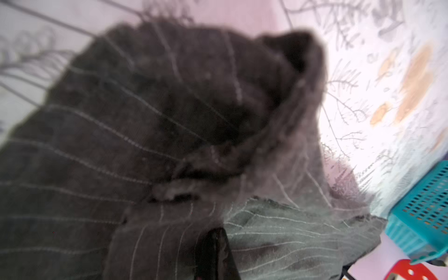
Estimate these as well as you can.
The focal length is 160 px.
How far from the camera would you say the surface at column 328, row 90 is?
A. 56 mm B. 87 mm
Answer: B
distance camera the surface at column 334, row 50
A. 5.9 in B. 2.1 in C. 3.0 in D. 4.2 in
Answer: C
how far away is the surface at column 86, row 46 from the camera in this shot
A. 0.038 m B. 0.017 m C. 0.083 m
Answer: A
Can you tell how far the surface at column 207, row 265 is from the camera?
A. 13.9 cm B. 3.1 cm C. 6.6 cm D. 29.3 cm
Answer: C
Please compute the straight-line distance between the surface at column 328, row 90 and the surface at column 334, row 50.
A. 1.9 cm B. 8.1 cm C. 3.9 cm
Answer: A
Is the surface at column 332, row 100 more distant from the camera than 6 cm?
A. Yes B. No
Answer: A
